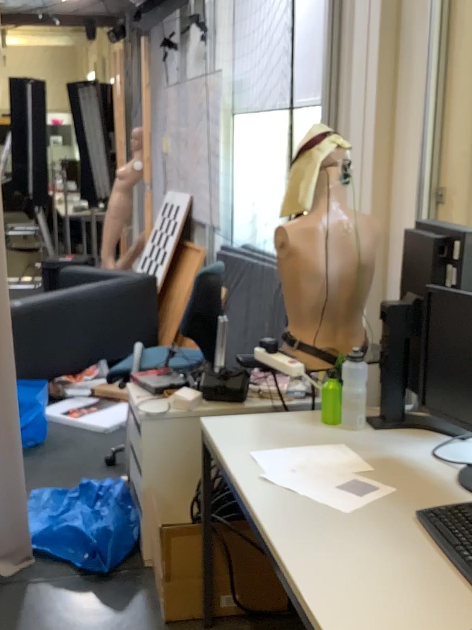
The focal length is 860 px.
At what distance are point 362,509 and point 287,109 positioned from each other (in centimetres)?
318

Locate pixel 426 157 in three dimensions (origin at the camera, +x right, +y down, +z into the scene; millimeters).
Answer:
(688, -571, 3132)

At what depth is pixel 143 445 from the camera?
3.31 m

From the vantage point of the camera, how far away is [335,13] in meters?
3.69

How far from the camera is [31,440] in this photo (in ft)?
14.4

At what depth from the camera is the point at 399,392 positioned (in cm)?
267

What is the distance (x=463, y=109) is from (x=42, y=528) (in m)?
2.15

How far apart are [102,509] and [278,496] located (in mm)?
1459

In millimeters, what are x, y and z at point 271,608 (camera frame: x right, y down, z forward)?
(120, 1011, 2957)

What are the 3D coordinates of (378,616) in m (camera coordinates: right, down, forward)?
(0.27, 0.56, 1.61)

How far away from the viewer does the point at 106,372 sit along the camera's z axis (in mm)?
4541

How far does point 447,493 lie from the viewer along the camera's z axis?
221 cm

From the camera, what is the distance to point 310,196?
9.56ft

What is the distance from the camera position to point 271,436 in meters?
2.61

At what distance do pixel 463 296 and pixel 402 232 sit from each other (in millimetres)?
811

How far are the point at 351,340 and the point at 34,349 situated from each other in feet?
8.20

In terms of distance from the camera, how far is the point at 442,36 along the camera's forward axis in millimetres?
2934
